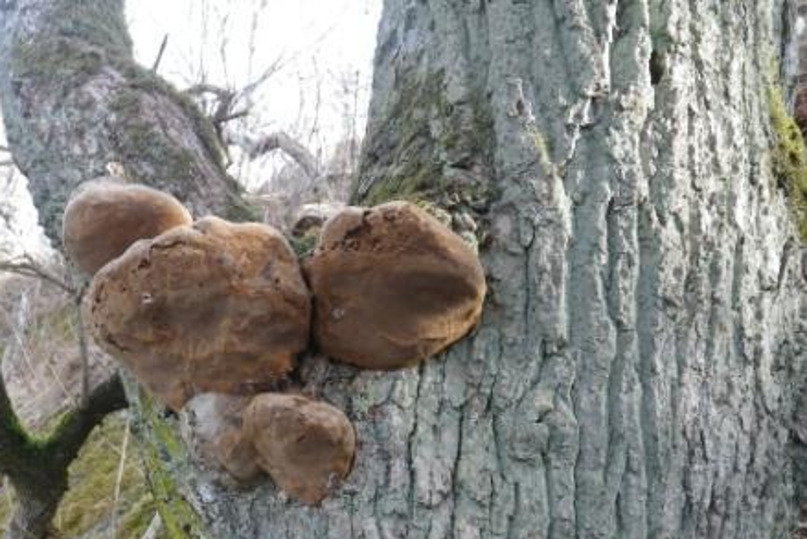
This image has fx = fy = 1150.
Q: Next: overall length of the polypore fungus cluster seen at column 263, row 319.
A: I'd guess 26.9 cm.
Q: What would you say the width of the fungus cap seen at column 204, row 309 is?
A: roughly 15.6 cm
